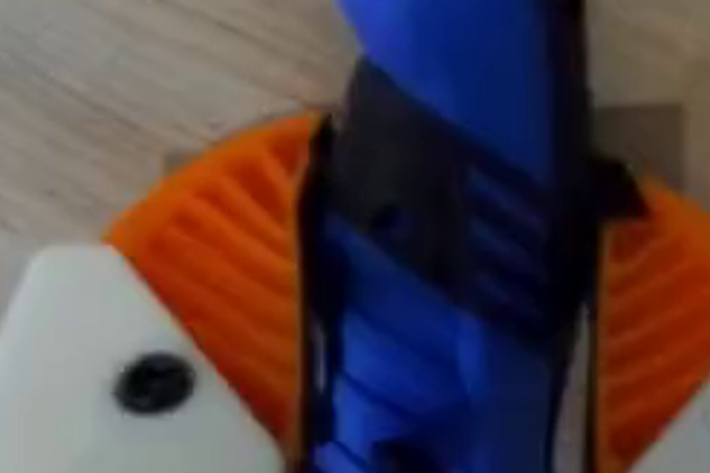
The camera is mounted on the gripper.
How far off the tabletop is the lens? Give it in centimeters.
19.6

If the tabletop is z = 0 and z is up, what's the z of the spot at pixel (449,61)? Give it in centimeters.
5.6

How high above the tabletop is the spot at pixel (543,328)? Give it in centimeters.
4.2

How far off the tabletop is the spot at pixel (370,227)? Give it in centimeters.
4.5

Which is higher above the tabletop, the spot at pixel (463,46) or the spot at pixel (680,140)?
spot at pixel (463,46)

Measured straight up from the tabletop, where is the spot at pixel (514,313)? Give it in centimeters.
4.1

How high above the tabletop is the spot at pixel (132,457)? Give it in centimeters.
10.1

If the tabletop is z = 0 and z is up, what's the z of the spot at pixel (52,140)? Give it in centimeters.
0.0

